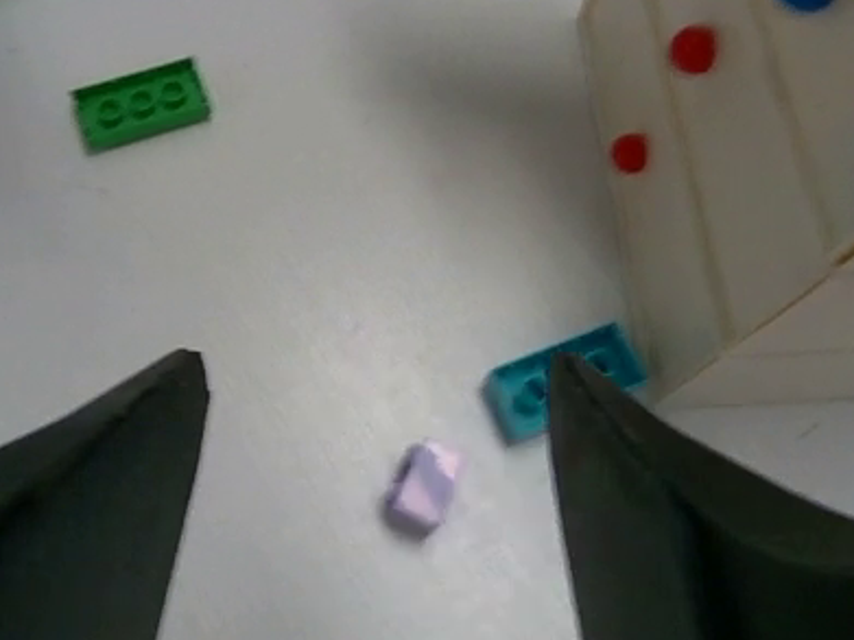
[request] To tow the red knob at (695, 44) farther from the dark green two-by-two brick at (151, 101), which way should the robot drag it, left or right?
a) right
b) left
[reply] a)
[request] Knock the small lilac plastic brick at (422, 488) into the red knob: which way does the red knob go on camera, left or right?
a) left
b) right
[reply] b)
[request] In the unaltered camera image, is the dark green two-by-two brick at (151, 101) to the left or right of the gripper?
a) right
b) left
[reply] b)
